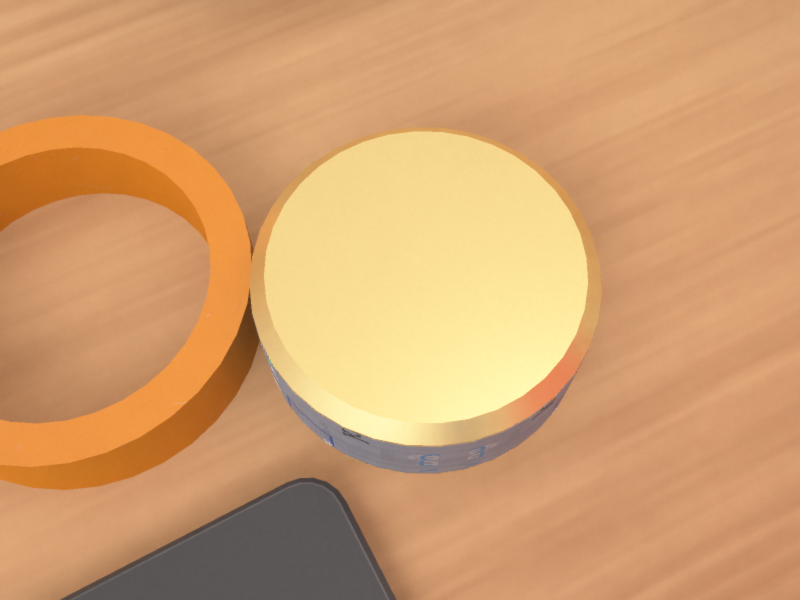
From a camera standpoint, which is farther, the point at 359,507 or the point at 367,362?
the point at 359,507

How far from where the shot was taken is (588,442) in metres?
0.24

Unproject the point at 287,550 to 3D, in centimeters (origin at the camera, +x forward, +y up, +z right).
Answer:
(22.3, -5.9, -2.7)

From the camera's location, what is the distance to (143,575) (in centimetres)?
22.0

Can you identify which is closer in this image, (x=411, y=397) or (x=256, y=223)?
(x=411, y=397)

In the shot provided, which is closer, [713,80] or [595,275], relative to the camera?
[595,275]

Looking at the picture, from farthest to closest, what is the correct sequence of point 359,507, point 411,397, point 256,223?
point 256,223 > point 359,507 > point 411,397

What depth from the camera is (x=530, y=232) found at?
0.23 meters

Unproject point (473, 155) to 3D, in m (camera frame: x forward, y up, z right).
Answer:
(0.236, 0.036, 0.018)

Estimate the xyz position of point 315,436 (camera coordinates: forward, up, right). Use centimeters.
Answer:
(24.2, -3.5, -2.2)

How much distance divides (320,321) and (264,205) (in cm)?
6.5

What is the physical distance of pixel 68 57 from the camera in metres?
0.29

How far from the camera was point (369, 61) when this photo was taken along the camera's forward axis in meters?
0.29

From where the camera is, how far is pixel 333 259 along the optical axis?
0.22 meters

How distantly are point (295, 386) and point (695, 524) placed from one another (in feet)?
0.35

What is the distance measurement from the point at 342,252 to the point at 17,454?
0.09m

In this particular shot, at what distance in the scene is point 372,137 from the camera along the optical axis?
24.0cm

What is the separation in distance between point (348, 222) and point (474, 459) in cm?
6.5

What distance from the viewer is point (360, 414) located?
0.21 m

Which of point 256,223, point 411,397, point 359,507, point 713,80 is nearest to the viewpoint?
point 411,397

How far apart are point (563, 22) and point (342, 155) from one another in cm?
10.4

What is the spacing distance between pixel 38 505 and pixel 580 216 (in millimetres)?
153

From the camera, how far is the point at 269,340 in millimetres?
218
